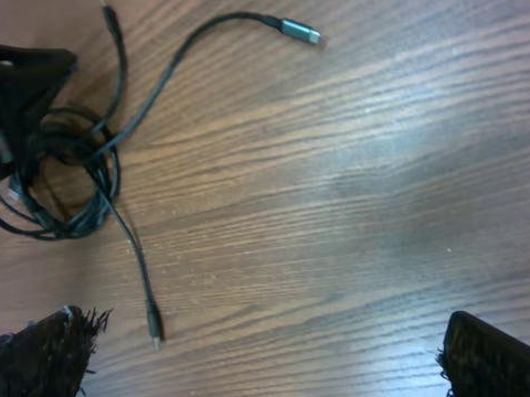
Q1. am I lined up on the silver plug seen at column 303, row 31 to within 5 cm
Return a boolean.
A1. false

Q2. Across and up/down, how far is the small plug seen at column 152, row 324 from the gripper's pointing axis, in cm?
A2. It's 12.1 cm to the left and 19.2 cm down in the gripper's frame.

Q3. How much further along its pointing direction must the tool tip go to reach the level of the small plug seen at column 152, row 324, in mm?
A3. Close to 197 mm.

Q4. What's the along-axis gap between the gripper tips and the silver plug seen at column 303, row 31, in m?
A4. Roughly 0.216 m.

